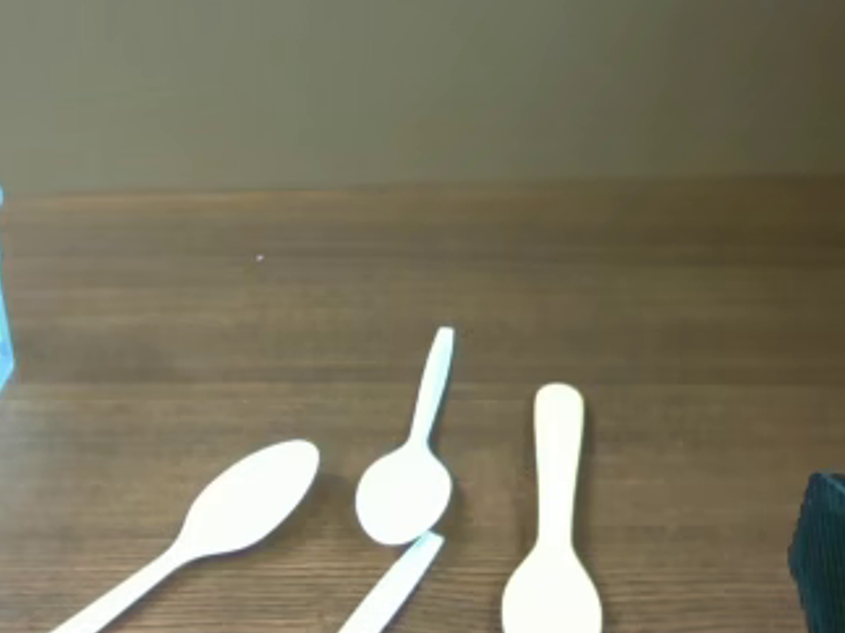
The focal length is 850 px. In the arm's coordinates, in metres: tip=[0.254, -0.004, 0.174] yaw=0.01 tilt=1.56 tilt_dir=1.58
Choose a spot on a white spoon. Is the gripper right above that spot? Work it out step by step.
White spoon: at (241, 506)
Where the gripper would land: below the image
Error right in the image ≈ -0.060 m
Error up in the image ≈ 0.187 m
Image right, in the arm's axes = (cos(yaw), sin(yaw)) = (cos(0.01), sin(0.01)) = (1.000, 0.010)
Image up, in the arm's axes = (-sin(yaw), cos(yaw)) = (-0.010, 1.000)
Move = error right × image right + error up × image up = -0.060 × (1.000, 0.010) + 0.187 × (-0.010, 1.000) = (-0.062, 0.186) m
Goal = tip + move = (0.254, -0.004) + (-0.062, 0.186) = (0.192, 0.182) m
Length of the move = √((-0.062)² + 0.186²) = 0.196 m
Lined up (within 0.02 m)? 0.196 ≥ 0.02, so no
